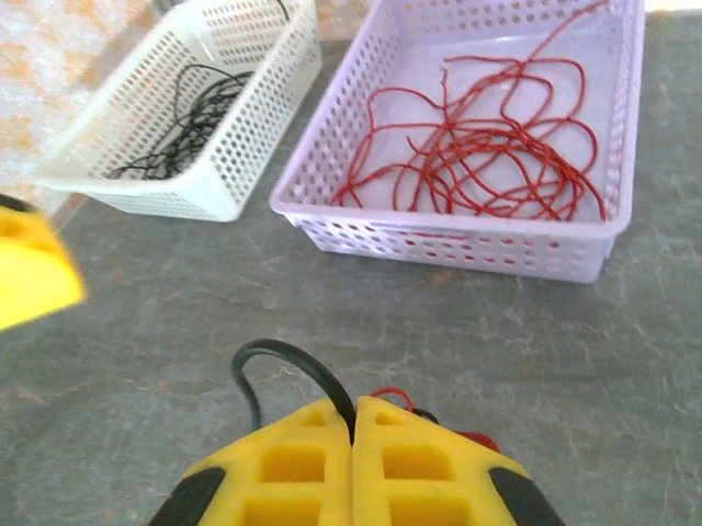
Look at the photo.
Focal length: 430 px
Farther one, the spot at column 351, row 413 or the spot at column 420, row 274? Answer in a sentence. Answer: Between the spot at column 351, row 413 and the spot at column 420, row 274, the more distant from the lens is the spot at column 420, row 274.
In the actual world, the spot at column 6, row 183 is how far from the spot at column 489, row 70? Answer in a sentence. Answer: The real-world distance between the spot at column 6, row 183 and the spot at column 489, row 70 is approximately 663 mm.
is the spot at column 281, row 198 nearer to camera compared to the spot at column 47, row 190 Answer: Yes
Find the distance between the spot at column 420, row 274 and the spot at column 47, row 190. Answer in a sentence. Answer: The spot at column 47, row 190 lies at a distance from the spot at column 420, row 274 of about 608 mm.
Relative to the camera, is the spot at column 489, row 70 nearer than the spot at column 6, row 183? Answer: Yes
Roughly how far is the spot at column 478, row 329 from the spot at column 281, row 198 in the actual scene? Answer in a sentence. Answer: The estimated distance from the spot at column 281, row 198 to the spot at column 478, row 329 is 187 mm.
